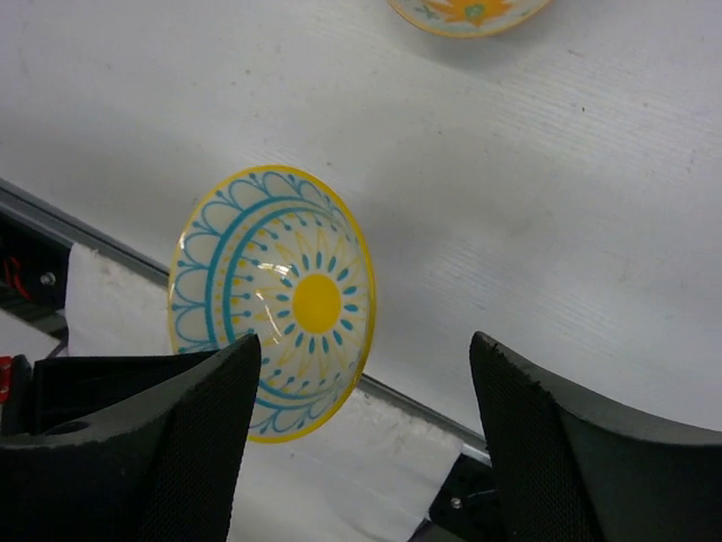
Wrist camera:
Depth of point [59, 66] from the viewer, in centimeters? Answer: 38.4
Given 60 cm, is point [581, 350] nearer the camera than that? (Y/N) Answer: Y.
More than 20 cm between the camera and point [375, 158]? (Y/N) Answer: Y.
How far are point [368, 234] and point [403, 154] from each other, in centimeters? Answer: 6.5
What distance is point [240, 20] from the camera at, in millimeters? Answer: 325
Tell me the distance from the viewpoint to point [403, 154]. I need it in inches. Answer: 12.4
